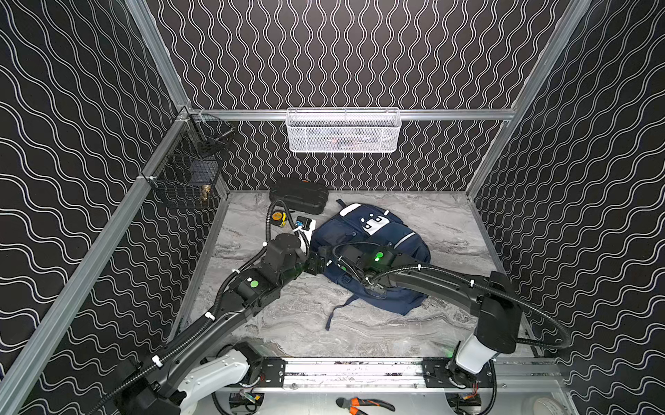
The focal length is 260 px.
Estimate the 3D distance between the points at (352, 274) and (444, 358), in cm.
43.5
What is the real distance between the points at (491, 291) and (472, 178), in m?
0.902
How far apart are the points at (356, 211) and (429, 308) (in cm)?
44.1
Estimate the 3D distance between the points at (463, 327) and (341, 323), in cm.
40.0
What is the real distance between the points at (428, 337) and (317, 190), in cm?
70.3
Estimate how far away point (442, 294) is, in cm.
49.1
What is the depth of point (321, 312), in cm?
87.7
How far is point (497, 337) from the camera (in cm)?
44.8
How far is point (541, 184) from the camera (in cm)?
82.5
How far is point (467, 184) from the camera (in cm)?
123.4
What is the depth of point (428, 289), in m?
0.508
